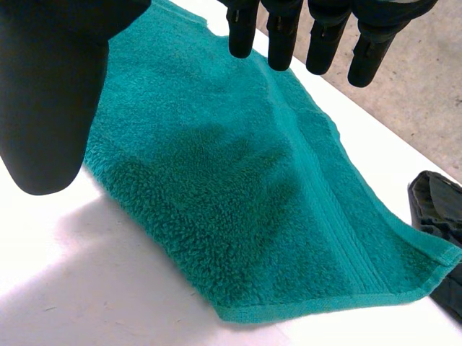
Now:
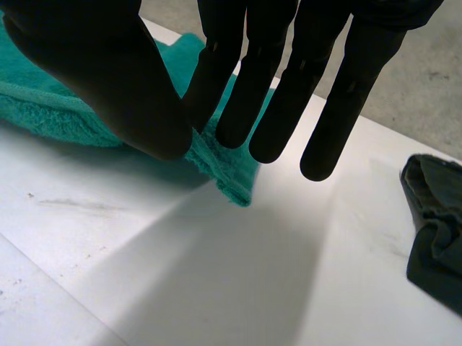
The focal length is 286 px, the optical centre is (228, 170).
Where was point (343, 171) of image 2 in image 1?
[362, 172]
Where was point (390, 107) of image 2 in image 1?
[412, 123]
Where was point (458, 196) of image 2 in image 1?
[454, 212]
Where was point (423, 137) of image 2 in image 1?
[435, 156]
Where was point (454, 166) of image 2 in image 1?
[456, 187]
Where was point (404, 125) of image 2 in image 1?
[421, 141]
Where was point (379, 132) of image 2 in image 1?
[396, 144]
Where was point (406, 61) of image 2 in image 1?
[439, 83]
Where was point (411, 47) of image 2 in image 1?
[447, 71]
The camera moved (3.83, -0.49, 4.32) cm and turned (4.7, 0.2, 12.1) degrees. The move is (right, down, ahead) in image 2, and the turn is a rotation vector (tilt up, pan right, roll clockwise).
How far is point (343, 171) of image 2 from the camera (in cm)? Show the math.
Match in image 1: (362, 172)
Lens distortion: small
Without the rotation = (362, 172) rotated by (-4.7, -0.2, -12.1) degrees = (361, 167)
Shift in x = 361 − 343 = 18 px
Pixels from centre = 361 − 228 = 133 px
Depth = (focal length × move right − pixels from centre × move ahead) ÷ shift = (286 × 3.83 − 133 × 4.32) ÷ 18 = (1095.38 − 574.56) ÷ 18 = 520.82 ÷ 18 = 28.9 cm
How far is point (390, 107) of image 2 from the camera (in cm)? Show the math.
Match in image 1: (412, 123)
Lens distortion: small
Without the rotation = (412, 123) rotated by (-4.7, -0.2, -12.1) degrees = (397, 110)
Shift in x = 397 − 390 = 7 px, too small to triangulate
Estimated depth ≈ 51.4 cm
